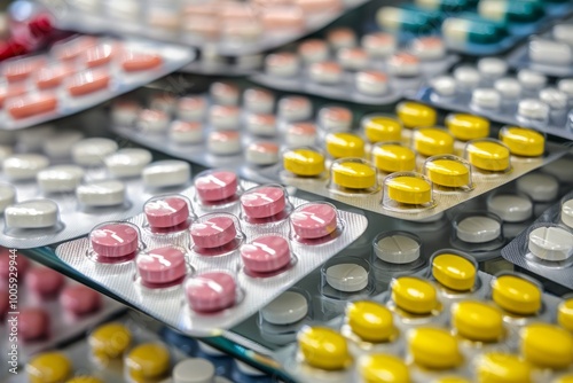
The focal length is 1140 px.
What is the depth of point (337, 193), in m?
0.25
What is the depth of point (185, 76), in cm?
33.7
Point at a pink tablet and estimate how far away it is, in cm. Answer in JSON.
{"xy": [266, 253], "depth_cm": 22.8}
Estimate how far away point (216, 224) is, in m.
0.24
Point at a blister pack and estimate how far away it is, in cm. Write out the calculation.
Location: (212, 250)
Edge pixels: (68, 264), (366, 225)
Apparent span = sqrt((366 - 68)^2 + (264 - 225)^2) = 301 px
Real span ≈ 6.2 cm
Depth = focal length * real span / apparent span = 1140 * 6.2 / 301 = 23.5 cm
